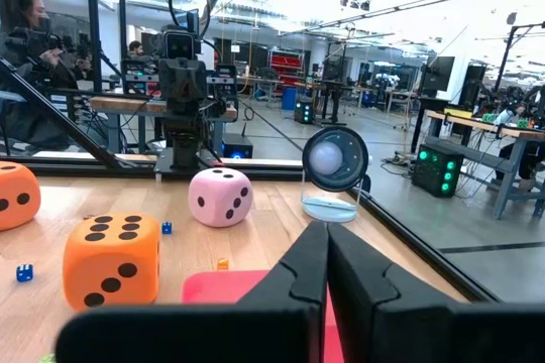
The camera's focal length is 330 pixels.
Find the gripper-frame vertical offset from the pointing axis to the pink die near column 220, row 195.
down by 5.8 inches

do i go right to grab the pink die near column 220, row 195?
nope

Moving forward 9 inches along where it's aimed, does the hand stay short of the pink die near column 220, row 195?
yep

